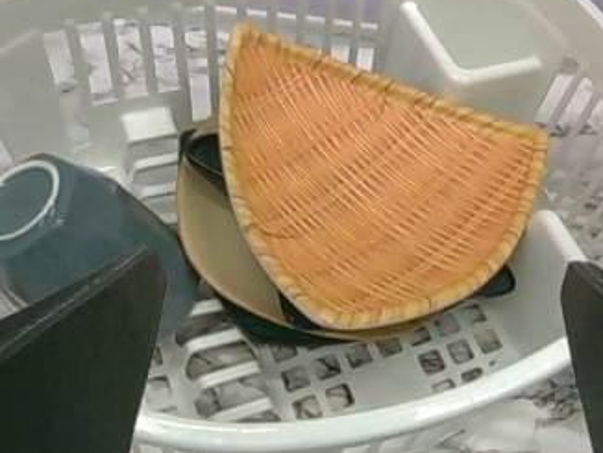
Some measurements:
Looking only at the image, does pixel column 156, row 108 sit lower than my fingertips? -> No.
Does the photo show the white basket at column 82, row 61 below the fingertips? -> No.
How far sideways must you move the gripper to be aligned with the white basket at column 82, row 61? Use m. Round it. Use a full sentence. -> Seen from the wrist camera, the white basket at column 82, row 61 is offset from the fingertips by 0.19 meters to the left.
